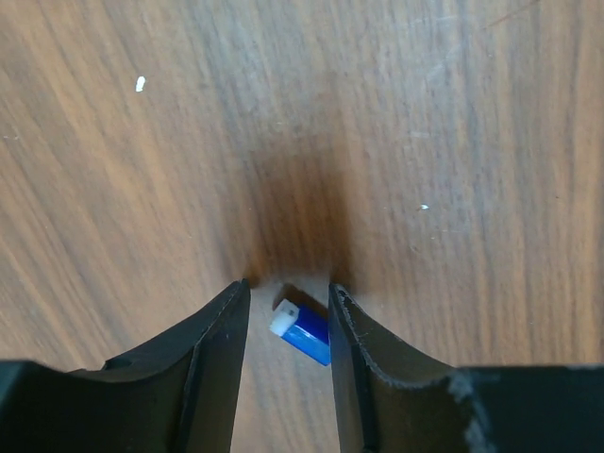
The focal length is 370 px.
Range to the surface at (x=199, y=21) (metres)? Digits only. 0.121
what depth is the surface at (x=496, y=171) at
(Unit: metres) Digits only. 0.130
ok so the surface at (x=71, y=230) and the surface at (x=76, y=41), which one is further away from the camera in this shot surface at (x=71, y=230)
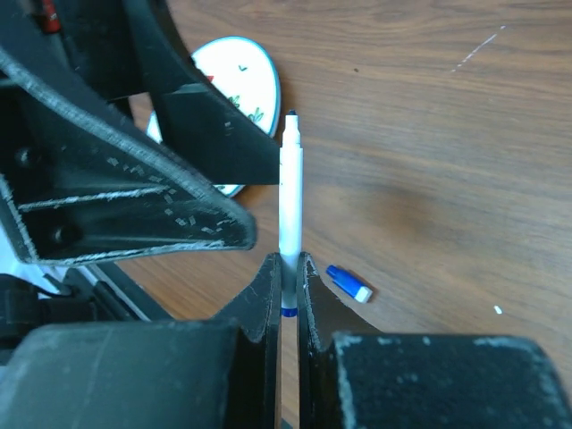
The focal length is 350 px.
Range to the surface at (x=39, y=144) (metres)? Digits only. 0.121
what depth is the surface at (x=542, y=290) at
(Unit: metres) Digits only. 0.219
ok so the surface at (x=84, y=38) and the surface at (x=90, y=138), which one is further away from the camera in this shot surface at (x=84, y=38)
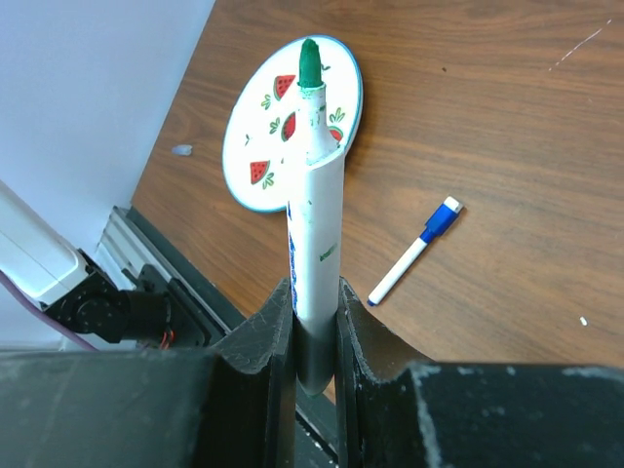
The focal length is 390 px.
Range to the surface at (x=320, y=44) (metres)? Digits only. 0.418
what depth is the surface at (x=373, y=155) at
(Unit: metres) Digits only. 0.366
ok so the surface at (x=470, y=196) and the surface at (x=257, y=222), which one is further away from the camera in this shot surface at (x=257, y=222)
